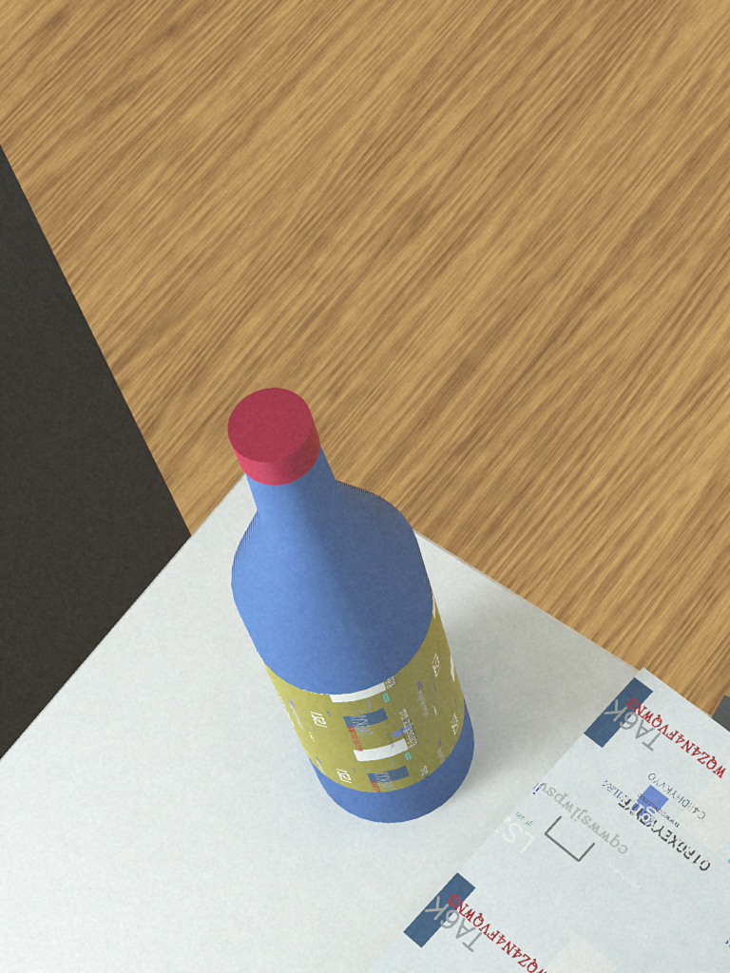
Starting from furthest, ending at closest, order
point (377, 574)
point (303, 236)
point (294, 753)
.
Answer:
1. point (303, 236)
2. point (294, 753)
3. point (377, 574)

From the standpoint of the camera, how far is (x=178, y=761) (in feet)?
3.462

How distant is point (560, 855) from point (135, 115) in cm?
149.1

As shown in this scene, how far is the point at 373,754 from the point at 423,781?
0.050 meters

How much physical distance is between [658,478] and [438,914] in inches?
43.17

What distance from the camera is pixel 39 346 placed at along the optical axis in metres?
1.194

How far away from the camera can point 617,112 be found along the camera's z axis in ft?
7.353

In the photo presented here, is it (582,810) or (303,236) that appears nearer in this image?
(582,810)

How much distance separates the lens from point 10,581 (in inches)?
50.81

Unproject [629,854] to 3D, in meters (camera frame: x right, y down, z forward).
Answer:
(0.117, 0.162, 0.985)

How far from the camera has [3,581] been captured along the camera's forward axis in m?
1.284

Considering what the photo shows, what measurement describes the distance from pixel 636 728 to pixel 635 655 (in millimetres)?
954

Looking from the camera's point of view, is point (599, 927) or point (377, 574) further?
point (599, 927)

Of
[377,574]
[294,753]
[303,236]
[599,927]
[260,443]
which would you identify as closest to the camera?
[260,443]

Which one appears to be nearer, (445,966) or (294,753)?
(445,966)

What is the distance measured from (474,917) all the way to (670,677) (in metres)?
0.986

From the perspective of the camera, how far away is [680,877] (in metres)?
0.976

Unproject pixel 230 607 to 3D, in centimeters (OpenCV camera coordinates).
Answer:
(-6.6, 5.9, 109.0)

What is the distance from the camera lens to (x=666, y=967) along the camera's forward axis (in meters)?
0.958

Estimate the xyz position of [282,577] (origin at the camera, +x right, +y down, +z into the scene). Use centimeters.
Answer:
(-3.1, 3.4, 84.1)

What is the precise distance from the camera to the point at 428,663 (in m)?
0.915

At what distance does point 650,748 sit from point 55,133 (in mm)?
1491

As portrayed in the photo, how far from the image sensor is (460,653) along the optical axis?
105.9 cm
